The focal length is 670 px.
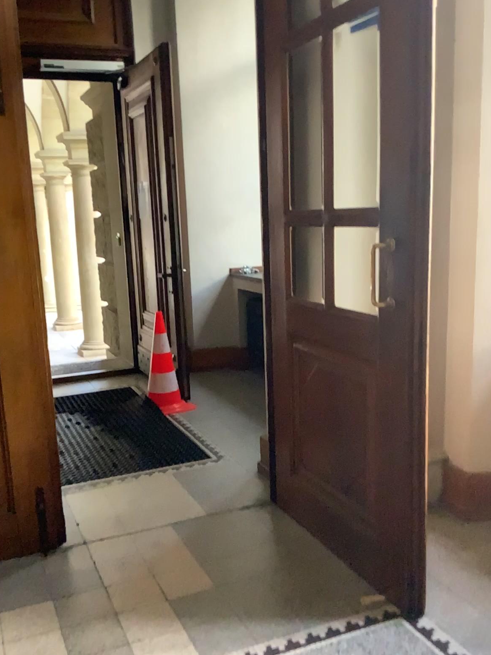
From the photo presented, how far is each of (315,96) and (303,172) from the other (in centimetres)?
31

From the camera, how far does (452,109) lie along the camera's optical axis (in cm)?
300

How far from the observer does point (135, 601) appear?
252 cm

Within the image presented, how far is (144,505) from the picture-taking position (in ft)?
11.1

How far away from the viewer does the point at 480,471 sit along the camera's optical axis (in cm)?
317

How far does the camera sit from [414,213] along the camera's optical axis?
2.20m

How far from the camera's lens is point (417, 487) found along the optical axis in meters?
2.36

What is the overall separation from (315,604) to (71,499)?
61.4 inches

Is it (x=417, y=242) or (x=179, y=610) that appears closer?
(x=417, y=242)

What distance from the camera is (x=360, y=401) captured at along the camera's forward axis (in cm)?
257

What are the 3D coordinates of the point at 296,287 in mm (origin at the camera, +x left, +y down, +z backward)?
(-232, -183, -3065)

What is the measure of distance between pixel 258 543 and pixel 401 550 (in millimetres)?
731

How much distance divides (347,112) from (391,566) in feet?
6.18

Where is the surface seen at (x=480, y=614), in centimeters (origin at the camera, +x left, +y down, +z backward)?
(-84, 102, -239)

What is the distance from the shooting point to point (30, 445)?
113 inches

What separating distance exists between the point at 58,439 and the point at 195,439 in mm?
908

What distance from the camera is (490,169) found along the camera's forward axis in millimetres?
2915

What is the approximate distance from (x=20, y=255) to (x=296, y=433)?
57.2 inches

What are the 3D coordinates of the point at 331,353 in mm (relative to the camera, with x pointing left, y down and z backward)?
(-353, 108, -2764)
